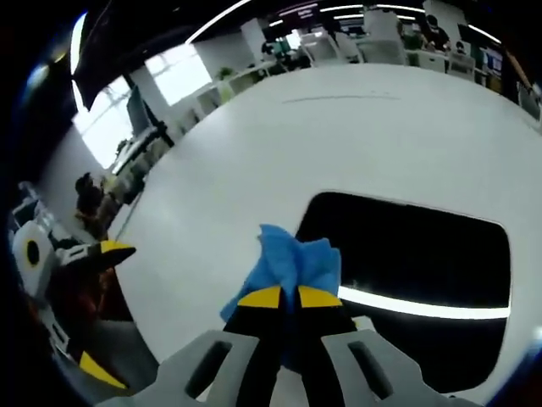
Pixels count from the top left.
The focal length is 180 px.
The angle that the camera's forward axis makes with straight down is 46°.
